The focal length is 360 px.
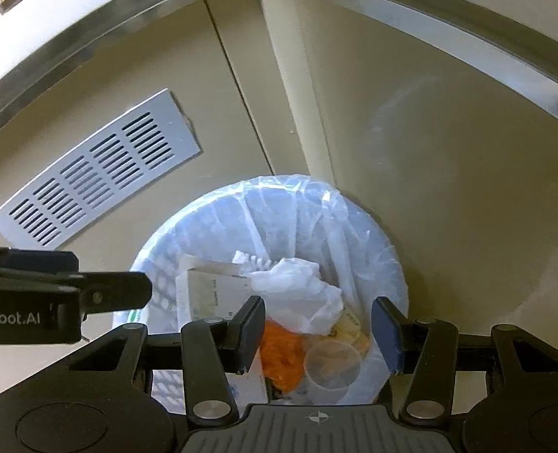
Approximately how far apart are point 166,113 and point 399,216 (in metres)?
0.22

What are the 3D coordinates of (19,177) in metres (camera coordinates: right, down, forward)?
(-0.246, -0.043, 0.276)

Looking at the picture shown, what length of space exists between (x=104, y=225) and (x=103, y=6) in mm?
225

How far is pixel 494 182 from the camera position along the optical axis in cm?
14.1

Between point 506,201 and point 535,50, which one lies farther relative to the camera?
point 506,201

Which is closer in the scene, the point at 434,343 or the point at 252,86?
the point at 434,343

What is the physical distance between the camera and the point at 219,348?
0.312 feet

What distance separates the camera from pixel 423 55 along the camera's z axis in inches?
5.49

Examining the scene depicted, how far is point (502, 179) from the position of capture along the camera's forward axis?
0.441ft

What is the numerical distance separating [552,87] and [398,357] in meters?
0.10

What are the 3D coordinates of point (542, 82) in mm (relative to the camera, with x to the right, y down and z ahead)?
(83, -46, 87)

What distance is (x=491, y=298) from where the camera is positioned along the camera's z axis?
189mm

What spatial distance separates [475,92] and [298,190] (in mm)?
213

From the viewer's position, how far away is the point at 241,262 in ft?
1.26

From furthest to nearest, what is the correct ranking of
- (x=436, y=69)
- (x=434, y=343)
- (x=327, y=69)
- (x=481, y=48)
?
(x=327, y=69)
(x=436, y=69)
(x=481, y=48)
(x=434, y=343)

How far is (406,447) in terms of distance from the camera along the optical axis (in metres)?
0.05

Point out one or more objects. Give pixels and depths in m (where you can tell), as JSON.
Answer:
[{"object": "orange scrap", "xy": [283, 350]}, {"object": "thin bag", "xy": [270, 196], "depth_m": 0.343}]

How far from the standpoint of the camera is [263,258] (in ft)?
1.30
